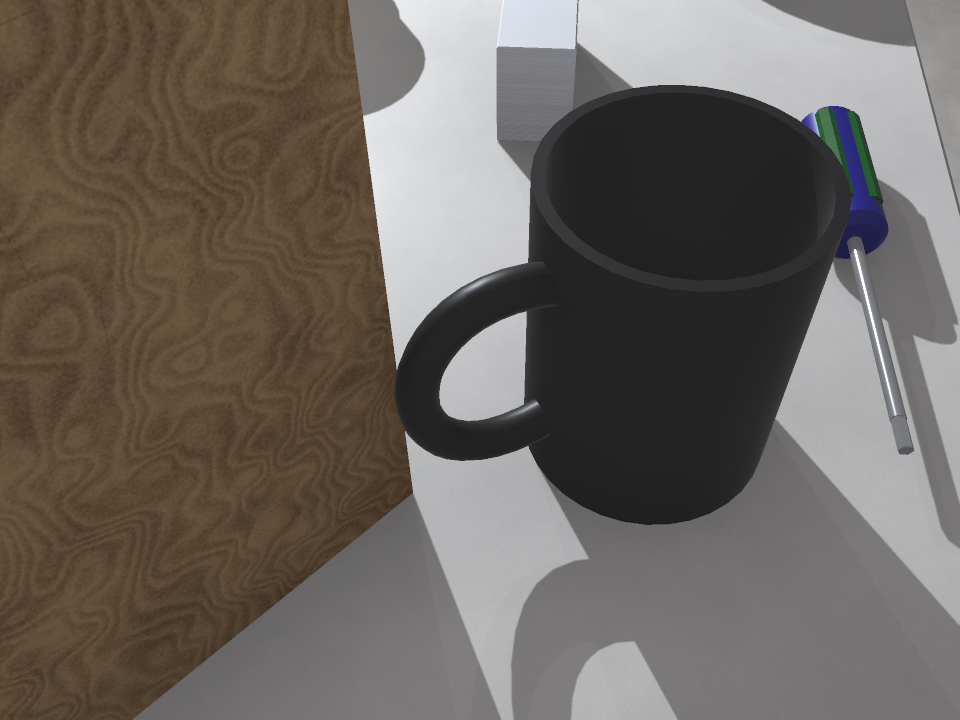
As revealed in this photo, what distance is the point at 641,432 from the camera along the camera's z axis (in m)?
0.22

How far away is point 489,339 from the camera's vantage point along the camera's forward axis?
0.29 meters

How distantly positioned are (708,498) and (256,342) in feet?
0.41

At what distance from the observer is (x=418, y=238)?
1.046 ft

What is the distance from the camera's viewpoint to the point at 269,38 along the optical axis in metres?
0.14

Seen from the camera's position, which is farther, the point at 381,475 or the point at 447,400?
the point at 447,400

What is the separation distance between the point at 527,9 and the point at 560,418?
0.17m

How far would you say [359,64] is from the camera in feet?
1.26

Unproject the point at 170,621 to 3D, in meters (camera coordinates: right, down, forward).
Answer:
(-0.067, 0.056, 0.208)

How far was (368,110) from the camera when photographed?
1.193ft

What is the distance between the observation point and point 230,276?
0.535 ft

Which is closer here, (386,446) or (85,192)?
(85,192)

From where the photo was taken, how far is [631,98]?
0.729 feet

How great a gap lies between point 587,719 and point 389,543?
0.07 metres

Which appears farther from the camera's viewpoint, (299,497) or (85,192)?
(299,497)

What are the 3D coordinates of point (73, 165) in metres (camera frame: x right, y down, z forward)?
(-0.055, -0.026, 0.130)

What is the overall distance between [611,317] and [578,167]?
50 millimetres
